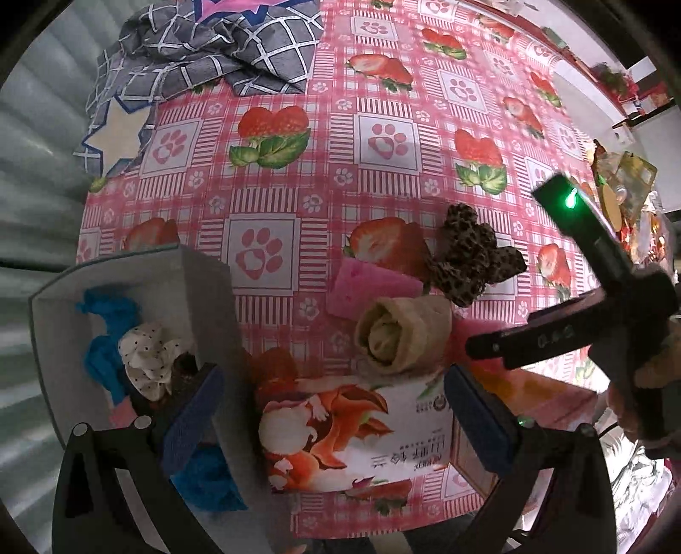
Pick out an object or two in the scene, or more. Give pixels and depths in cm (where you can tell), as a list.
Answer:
- bright blue cloth [123,315]: 18.4 cm
- table [383,141]: 24.2 cm
- grey checked cloth [221,56]
- flat pink sponge [370,290]: 21.0 cm
- white dotted scrunchie [151,358]: 16.6 cm
- rolled beige cloth [402,335]: 17.0 cm

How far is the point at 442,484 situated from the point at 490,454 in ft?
0.865

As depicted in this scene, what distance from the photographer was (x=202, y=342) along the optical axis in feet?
0.458

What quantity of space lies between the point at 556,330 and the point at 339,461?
0.552 feet

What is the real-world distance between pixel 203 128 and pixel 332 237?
0.200 metres

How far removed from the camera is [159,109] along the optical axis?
221 millimetres

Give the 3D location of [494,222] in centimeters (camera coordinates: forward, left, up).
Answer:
(25.2, -18.3, 7.6)

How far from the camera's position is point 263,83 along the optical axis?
0.726 ft

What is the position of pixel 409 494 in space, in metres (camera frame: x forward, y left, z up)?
(0.229, -0.088, -0.242)

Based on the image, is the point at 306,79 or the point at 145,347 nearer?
the point at 145,347

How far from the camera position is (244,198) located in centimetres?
23.0

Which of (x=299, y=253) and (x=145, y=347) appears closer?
(x=145, y=347)

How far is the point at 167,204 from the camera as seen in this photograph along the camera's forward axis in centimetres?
22.2

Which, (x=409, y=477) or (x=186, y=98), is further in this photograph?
(x=186, y=98)

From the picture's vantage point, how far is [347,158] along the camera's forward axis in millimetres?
239

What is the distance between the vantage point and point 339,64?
24.4 cm

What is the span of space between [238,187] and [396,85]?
0.764 feet

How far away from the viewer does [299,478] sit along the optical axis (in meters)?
0.161
